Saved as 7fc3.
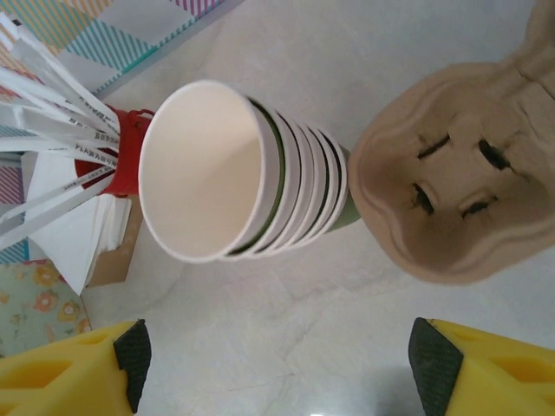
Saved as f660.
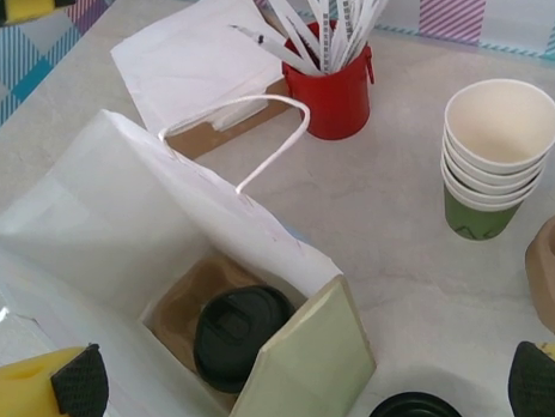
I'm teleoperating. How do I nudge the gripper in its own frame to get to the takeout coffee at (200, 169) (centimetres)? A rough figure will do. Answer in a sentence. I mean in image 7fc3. Seen from the gripper's frame, the fingertips reach the takeout coffee at (200, 169) by moving 5 cm left, 0 cm up and 12 cm forward.
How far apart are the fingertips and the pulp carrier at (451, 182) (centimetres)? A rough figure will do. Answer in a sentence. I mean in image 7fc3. The distance separating the pulp carrier at (451, 182) from the fingertips is 18 cm.
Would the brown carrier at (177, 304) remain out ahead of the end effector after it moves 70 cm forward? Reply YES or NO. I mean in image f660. NO
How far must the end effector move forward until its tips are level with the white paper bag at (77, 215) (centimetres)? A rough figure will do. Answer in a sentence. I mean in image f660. The along-axis distance from the fingertips to the white paper bag at (77, 215) works out to 23 cm.
